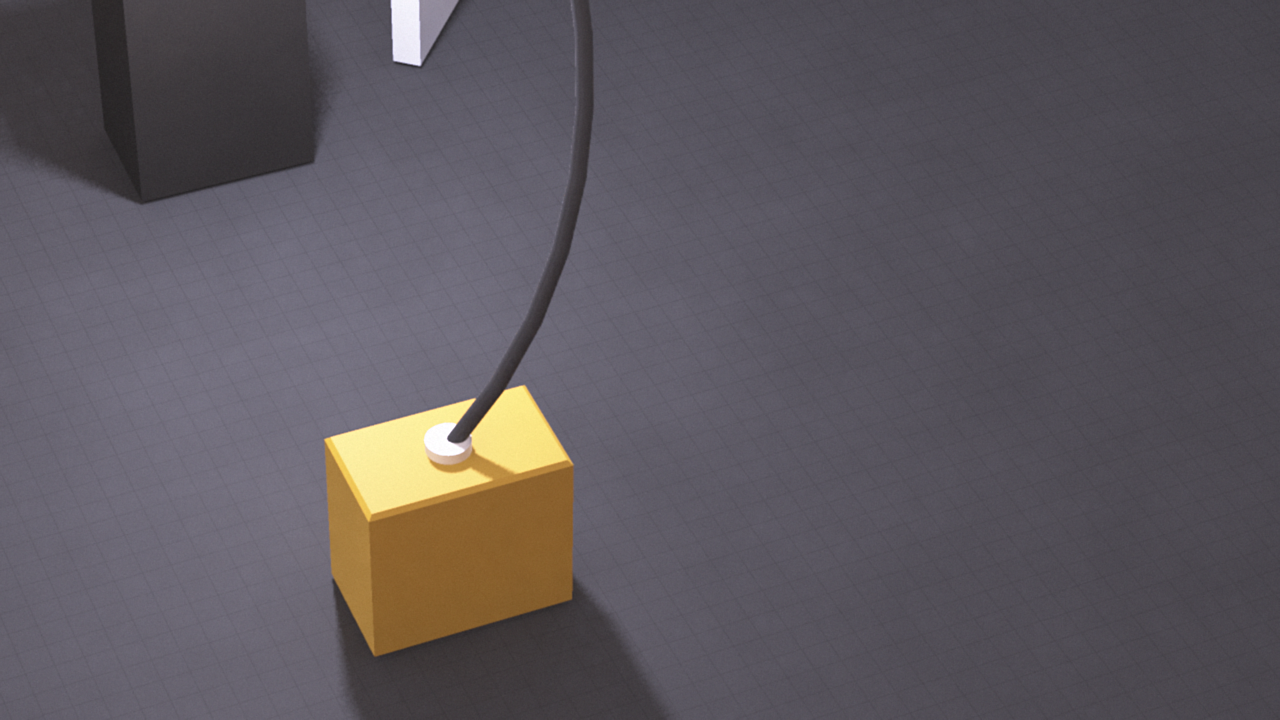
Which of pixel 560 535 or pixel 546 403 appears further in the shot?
pixel 546 403

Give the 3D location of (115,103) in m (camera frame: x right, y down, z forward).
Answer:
(-0.244, -0.120, 1.598)

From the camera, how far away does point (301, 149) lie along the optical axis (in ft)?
5.306

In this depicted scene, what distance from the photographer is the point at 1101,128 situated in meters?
1.660

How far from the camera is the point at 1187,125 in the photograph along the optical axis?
5.456 ft

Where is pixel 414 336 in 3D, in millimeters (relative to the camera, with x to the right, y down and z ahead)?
(-101, -10, 1533)

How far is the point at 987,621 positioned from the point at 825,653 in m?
0.070

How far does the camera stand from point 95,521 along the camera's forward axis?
4.721 ft

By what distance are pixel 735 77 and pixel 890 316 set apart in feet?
0.629

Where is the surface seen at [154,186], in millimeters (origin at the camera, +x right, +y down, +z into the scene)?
(-226, -81, 1595)

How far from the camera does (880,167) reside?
5.357 feet

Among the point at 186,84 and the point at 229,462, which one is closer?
the point at 229,462

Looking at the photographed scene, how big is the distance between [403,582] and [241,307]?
0.233 meters

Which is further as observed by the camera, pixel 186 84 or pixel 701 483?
pixel 186 84

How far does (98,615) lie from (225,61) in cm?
29.6

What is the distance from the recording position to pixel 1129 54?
5.598 ft

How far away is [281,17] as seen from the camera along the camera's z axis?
1.564 metres

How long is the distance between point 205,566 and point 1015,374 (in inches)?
14.56

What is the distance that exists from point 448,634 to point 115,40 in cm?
34.8

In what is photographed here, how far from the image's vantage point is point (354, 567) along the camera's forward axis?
1.374m

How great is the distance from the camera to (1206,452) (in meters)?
1.486
